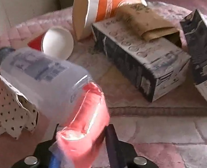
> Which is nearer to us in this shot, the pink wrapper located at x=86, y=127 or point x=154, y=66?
The pink wrapper located at x=86, y=127.
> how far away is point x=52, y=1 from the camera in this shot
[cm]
180.9cm.
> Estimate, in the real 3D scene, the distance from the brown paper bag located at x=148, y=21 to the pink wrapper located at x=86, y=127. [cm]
14.9cm.
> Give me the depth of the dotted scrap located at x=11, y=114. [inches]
5.7in.
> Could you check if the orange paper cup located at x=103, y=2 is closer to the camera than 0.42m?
Yes.
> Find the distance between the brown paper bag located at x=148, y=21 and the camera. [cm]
18.4cm.
